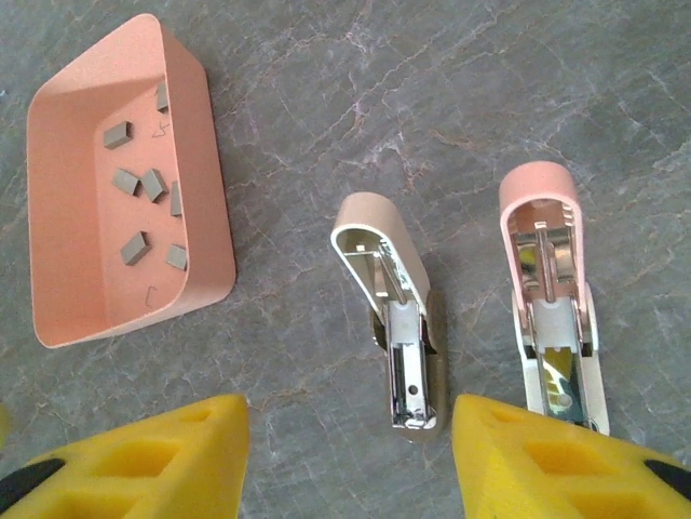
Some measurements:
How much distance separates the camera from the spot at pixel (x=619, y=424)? 15.9 centimetres.
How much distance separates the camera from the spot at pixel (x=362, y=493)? 19.8 centimetres.
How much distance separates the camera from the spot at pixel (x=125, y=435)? 7.1 centimetres.
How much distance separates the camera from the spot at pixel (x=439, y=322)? 18.3 centimetres.
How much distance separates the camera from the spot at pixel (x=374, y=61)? 22.7 centimetres.
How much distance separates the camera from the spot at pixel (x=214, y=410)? 8.1 centimetres.
